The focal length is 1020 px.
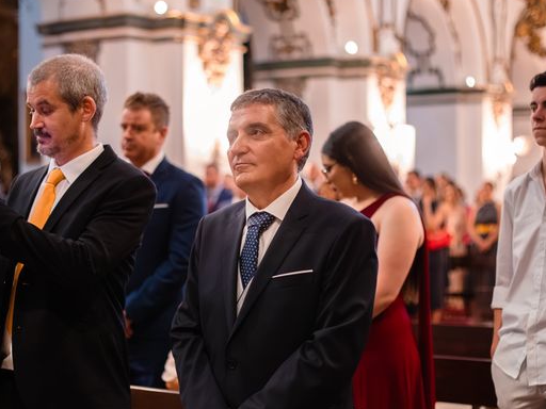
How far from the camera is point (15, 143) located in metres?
15.2

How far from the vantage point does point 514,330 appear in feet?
11.9

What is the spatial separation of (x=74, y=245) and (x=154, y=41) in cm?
968

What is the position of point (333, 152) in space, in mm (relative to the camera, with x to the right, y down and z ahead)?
(245, -211, 4172)

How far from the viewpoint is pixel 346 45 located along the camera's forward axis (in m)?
15.8

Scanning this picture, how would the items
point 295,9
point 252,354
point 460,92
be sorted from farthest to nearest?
point 460,92
point 295,9
point 252,354

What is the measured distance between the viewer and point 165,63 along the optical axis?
40.0 ft

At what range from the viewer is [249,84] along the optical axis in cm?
1700

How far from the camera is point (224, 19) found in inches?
495

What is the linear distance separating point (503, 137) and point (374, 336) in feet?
60.8

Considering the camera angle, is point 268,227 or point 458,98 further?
point 458,98

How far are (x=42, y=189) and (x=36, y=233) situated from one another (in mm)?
375

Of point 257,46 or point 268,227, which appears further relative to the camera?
point 257,46

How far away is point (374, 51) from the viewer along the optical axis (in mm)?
16136

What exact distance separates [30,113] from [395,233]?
1614 mm

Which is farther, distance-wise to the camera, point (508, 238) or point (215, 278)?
point (508, 238)

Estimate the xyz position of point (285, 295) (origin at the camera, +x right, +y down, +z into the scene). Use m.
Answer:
(0.03, 0.23, 2.58)

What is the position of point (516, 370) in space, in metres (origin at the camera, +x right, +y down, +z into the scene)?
(0.85, 0.58, 3.57)

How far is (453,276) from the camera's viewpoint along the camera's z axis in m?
14.7

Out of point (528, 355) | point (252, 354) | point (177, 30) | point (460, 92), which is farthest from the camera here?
point (460, 92)

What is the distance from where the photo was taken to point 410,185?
1372cm

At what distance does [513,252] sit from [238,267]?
1.43 metres

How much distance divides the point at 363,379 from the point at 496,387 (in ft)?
1.84
